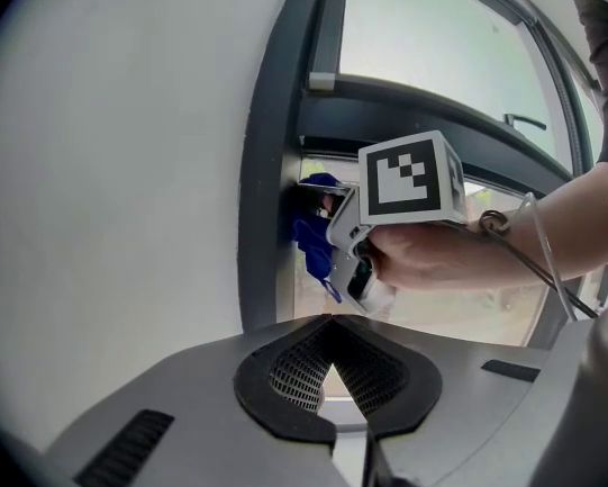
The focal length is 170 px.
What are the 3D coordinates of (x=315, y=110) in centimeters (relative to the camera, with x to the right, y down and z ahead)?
(1.0, -16.9, 17.8)

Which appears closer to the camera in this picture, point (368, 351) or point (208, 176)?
point (368, 351)

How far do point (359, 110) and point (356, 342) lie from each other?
0.245m

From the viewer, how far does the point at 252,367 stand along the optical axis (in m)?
0.058

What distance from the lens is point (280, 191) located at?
16.0 cm

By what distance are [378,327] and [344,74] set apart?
270 millimetres

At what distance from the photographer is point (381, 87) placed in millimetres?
147

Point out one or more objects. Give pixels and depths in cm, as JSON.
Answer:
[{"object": "blue cloth", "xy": [310, 246], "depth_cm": 21.1}]

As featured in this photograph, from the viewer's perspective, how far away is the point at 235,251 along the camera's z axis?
0.172 meters

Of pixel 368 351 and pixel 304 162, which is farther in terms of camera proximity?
pixel 304 162

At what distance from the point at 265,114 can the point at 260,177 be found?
0.067m

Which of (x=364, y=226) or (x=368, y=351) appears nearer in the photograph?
(x=368, y=351)

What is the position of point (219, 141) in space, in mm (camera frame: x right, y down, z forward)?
(-74, -85, 124)

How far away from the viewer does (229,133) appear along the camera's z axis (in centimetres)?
13.2

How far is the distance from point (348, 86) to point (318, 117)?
5.8 cm

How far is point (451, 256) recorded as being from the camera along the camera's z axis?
10.4 centimetres

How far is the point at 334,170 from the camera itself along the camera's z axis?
0.915ft

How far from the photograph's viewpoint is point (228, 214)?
0.510ft
